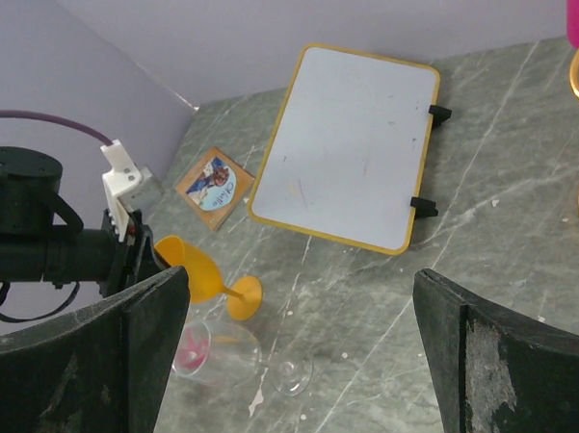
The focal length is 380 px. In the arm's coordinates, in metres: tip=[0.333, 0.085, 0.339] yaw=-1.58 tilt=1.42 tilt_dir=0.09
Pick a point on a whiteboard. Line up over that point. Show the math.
Whiteboard: at (339, 178)
Where the gripper would land: (481, 375)
Offset right in the picture ≈ -0.114 m
Offset up in the picture ≈ 0.244 m
Picture right, in the arm's axes = (cos(yaw), sin(yaw)) = (cos(-1.58), sin(-1.58)) = (-0.009, -1.000)
Picture up, in the arm's axes = (-sin(yaw), cos(yaw)) = (1.000, -0.009)
Move = offset right × picture right + offset up × picture up = -0.114 × (-0.009, -1.000) + 0.244 × (1.000, -0.009) = (0.245, 0.112) m
Target = tip + move = (0.333, 0.085) + (0.245, 0.112) = (0.578, 0.197) m
Distance to move = √(0.245² + 0.112²) = 0.269 m
Lined up to begin with (within 0.02 m)? 0.269 ≥ 0.02, so no
